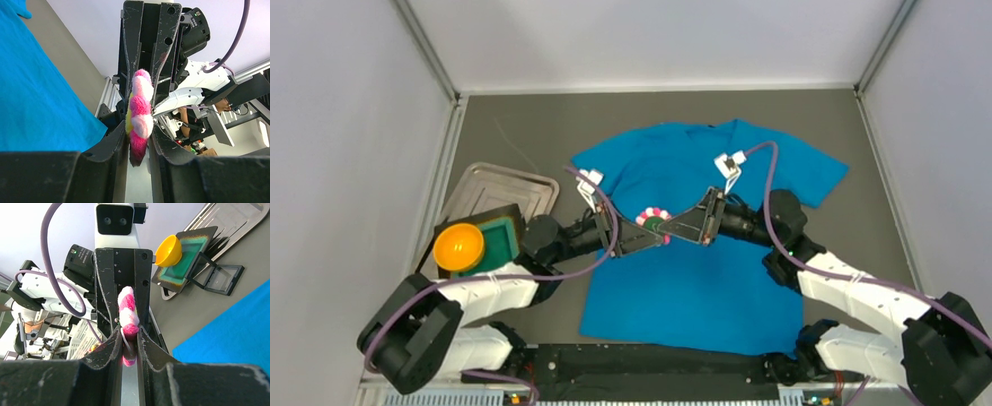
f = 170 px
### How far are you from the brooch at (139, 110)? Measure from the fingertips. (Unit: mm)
58 mm

